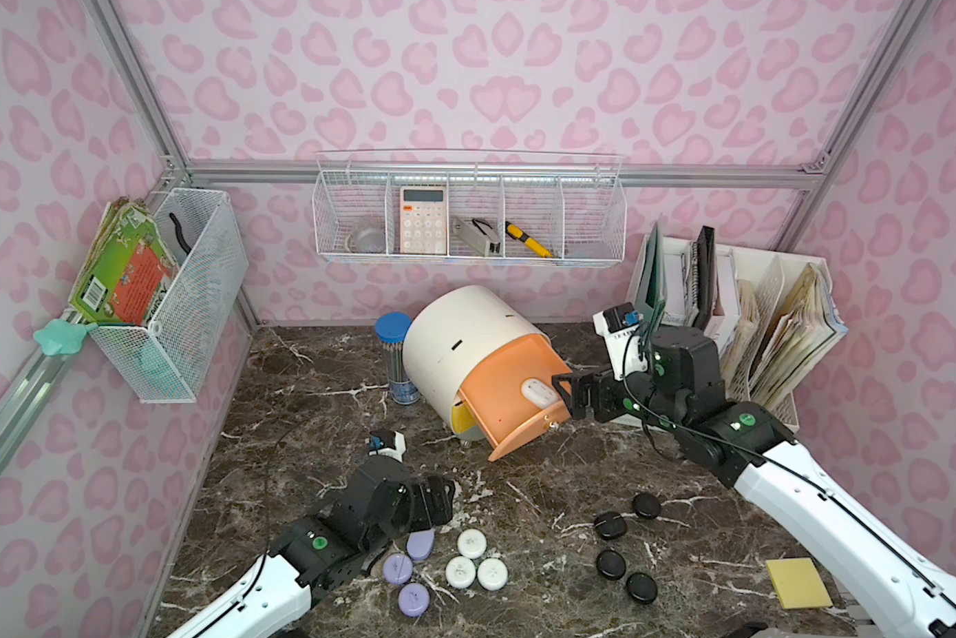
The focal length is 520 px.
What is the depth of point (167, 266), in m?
0.839
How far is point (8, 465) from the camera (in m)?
0.637
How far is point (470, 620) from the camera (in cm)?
81.4
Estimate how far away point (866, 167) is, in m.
0.899
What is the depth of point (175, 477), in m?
0.973
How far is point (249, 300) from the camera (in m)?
1.223
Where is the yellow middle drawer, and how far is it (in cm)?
(462, 419), 88.1 cm
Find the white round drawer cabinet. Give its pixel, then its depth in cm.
(449, 331), 93.1 cm
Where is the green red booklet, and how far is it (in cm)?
(129, 266), 74.6 cm
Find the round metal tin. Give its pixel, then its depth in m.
(365, 239), 0.959 m
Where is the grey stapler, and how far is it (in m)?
(484, 244), 0.912 m
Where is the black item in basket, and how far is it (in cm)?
(177, 224), 90.0 cm
